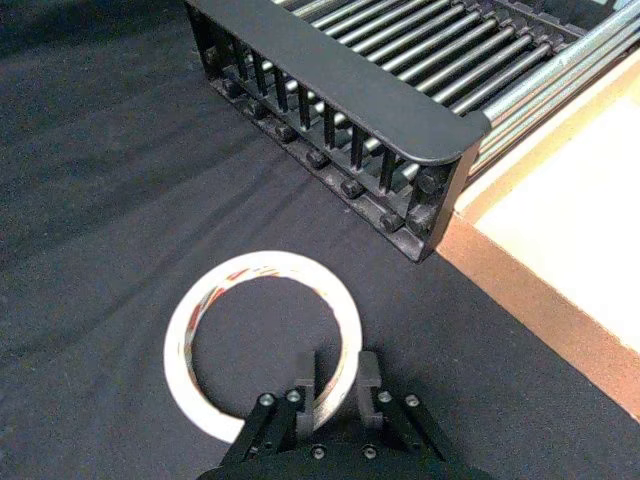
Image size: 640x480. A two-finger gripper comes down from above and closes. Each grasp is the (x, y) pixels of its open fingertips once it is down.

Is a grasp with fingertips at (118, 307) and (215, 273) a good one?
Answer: No

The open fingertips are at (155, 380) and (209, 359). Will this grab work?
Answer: Yes

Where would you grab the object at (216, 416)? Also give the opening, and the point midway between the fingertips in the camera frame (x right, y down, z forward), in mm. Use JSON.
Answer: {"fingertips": [[123, 352], [238, 336]], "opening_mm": 57, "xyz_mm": [-69, 49, 193]}

